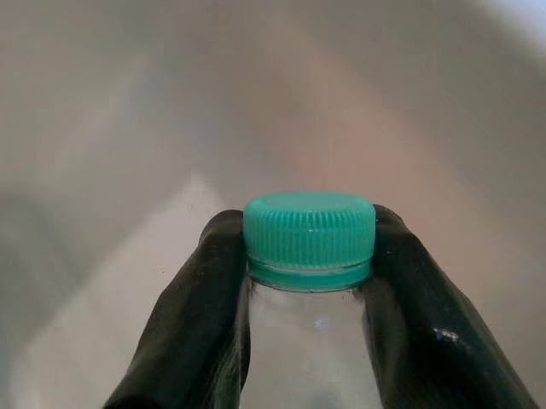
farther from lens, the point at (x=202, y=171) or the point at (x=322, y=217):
The point at (x=202, y=171)
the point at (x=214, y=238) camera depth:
7.3 centimetres
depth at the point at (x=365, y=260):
7.2 centimetres
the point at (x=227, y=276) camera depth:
6.3 centimetres
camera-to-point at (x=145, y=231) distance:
19.6 centimetres
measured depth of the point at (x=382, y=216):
7.9 centimetres
